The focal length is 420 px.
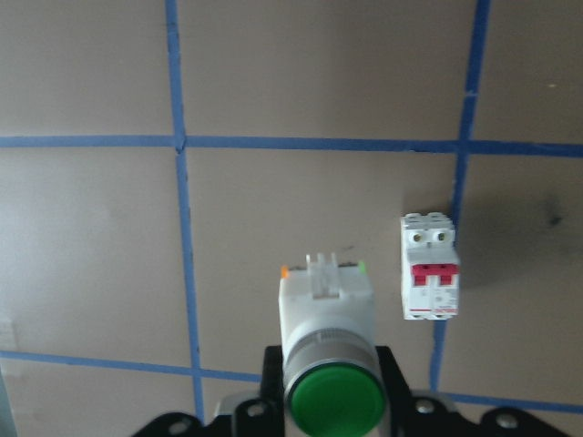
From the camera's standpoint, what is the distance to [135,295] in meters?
0.427

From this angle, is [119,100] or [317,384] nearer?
[317,384]

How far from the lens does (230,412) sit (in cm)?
11.2

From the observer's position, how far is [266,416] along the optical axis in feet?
0.361

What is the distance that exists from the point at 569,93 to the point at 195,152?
0.983 feet

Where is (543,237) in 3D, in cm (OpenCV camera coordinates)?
(20.0, 1.7, 34.0)

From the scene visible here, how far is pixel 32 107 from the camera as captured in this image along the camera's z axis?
1.279 feet

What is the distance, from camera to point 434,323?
38.8cm

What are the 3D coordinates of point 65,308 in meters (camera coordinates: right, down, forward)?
(-0.247, 0.099, 0.449)

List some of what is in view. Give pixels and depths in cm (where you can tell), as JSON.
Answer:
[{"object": "breaker", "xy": [430, 266], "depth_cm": 31.1}, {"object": "button", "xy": [327, 310]}]

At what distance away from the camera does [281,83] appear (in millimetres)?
346

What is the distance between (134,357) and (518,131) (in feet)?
1.407

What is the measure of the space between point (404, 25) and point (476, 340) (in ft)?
0.905

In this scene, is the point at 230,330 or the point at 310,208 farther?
the point at 230,330

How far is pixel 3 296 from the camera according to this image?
0.457 metres

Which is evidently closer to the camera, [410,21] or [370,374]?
[370,374]

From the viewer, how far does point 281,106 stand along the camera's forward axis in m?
0.351

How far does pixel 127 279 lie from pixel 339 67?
28.7cm
